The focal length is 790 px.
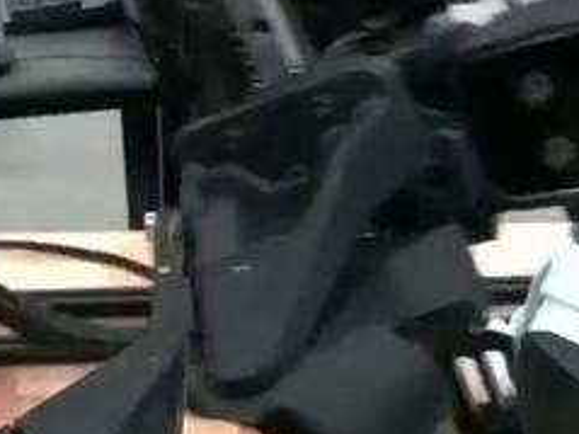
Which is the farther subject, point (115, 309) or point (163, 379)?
point (115, 309)

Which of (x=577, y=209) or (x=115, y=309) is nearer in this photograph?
(x=577, y=209)

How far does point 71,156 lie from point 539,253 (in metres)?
1.87

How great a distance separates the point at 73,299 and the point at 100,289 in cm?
2.7

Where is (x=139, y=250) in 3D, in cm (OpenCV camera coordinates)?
(-15.0, 3.4, 78.3)

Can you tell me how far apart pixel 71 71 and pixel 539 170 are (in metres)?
0.83

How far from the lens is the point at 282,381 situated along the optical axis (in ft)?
0.51

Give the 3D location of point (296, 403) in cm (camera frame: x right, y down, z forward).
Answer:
(0.1, 3.7, 15.4)

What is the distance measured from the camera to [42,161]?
2376 mm

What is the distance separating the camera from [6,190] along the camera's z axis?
2234mm

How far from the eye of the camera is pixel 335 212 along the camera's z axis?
0.554ft

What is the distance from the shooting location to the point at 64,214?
2.17 meters

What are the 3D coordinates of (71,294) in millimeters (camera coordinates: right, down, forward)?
(-196, 70, 702)

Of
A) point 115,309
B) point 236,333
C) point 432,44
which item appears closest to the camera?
point 236,333

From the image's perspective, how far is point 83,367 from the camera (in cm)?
65.9

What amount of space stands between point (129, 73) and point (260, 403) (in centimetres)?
85.5

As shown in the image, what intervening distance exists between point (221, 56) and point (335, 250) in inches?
2.79

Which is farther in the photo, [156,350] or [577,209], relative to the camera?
[577,209]

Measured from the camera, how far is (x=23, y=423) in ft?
0.25

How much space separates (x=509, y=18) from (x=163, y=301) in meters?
0.52

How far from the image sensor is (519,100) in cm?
20.8

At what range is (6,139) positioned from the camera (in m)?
2.46

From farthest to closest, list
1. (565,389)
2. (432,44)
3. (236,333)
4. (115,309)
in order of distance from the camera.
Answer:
1. (115,309)
2. (432,44)
3. (236,333)
4. (565,389)
